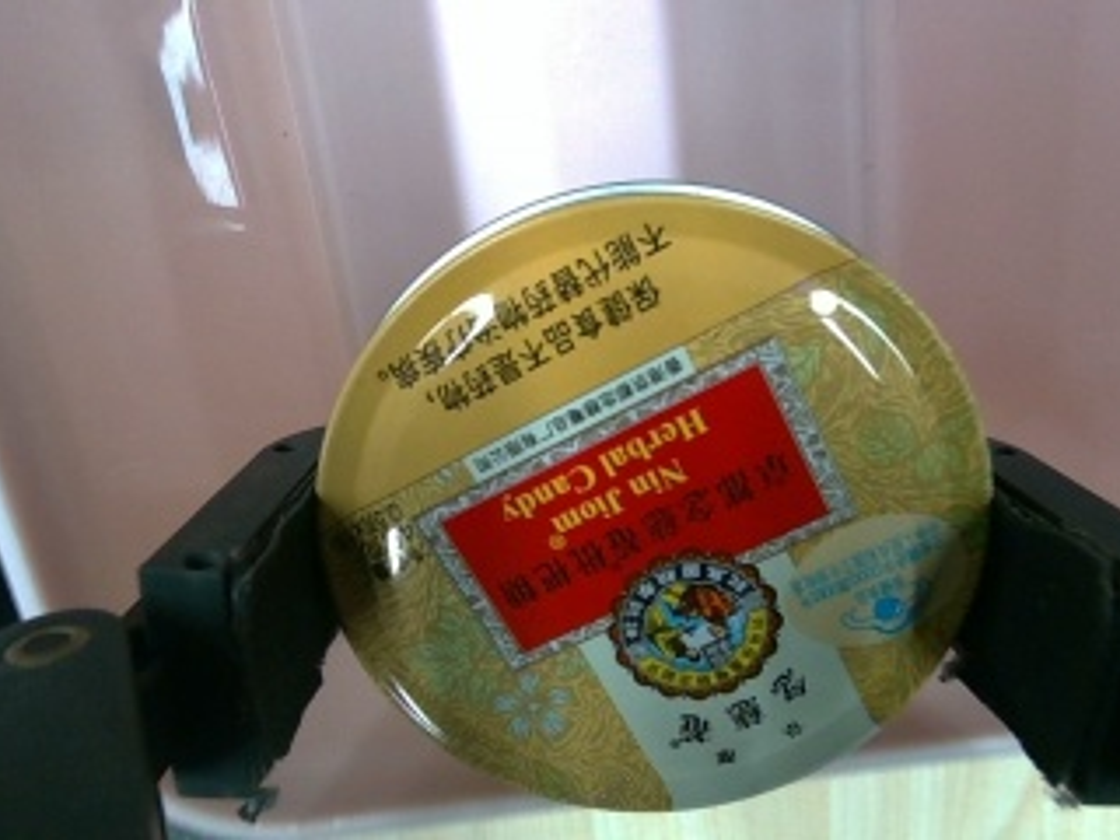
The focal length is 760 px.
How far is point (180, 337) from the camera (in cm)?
20.9
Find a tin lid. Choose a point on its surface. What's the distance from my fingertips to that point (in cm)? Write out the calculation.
Where the fingertips would meet: pixel (622, 463), depth ≈ 11.2 cm
Tin lid: pixel (652, 481), depth ≈ 6.7 cm
Ahead = object depth - fingertip depth = 6.7 - 11.2 = -4.5 cm
Right of the fingertips ≈ -0.1 cm
Down from the fingertips ≈ -0.1 cm
Distance = √(ahead² + right² + down²) = √((-4.5)² + (-0.1)² + (-0.1)²) = 4.5 cm
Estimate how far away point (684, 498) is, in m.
0.068
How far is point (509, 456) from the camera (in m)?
0.067
